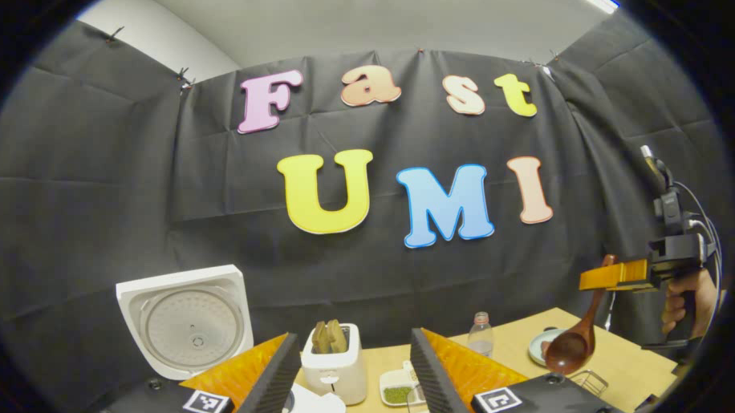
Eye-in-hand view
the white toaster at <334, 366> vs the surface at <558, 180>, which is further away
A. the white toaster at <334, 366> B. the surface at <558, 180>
B
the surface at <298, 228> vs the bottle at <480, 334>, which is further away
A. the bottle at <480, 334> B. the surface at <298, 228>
B
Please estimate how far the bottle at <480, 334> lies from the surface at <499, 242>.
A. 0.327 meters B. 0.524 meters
B
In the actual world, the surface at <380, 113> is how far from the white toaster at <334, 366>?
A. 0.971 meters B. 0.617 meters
A
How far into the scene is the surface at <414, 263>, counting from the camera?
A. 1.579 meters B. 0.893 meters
B
